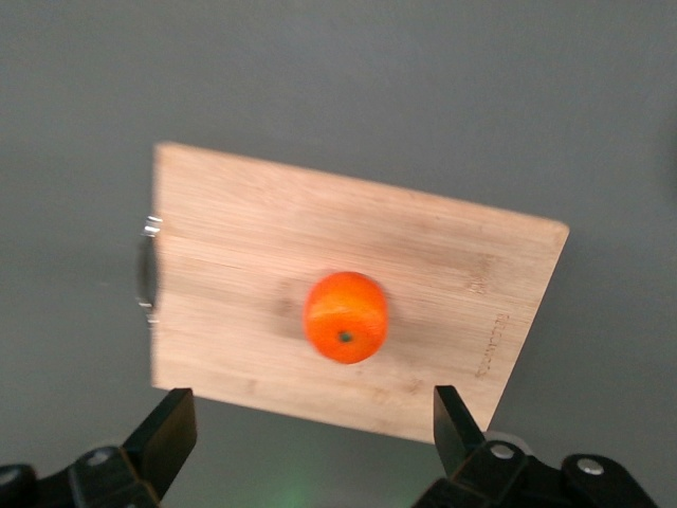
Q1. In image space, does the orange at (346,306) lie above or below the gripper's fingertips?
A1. above

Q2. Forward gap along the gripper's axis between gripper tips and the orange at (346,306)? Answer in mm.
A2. 137 millimeters

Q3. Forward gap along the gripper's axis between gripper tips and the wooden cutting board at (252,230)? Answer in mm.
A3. 182 millimeters

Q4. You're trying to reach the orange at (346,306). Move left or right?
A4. right

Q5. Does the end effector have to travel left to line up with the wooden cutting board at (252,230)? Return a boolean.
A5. true

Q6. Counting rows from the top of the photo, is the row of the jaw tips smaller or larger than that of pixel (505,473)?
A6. smaller

